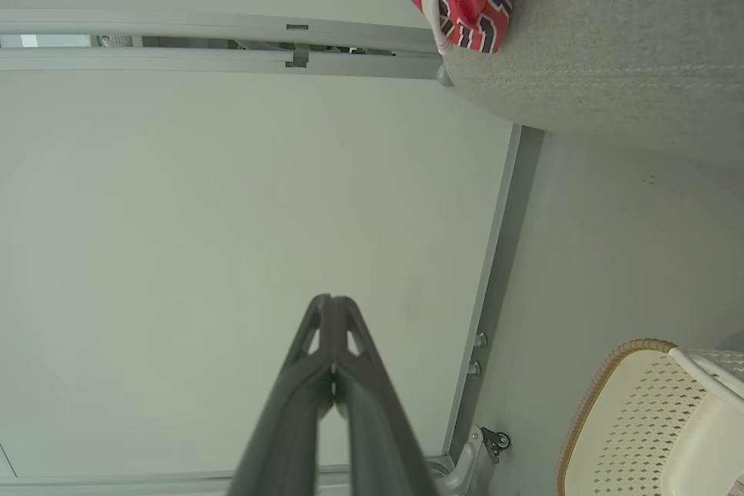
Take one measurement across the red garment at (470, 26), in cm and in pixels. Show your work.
Physical size ≈ 4.6 cm
Endpoints: (440, 26), (507, 26)
Apparent size = 507 − 440 = 67 px
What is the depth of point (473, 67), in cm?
33.2
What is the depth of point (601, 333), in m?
0.588
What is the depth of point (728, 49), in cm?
13.3
